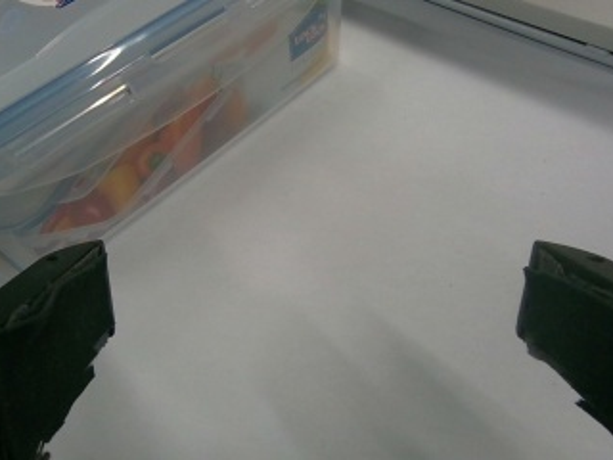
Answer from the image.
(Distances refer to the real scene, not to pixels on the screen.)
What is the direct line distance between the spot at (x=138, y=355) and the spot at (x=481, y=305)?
11.7 centimeters
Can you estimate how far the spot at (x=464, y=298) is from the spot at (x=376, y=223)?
4.1 centimeters
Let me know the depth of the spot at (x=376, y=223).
16.3 centimeters
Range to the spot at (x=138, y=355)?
13.8 centimeters
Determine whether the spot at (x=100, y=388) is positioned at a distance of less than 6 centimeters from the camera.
No
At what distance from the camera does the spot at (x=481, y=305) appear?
14.3 centimeters
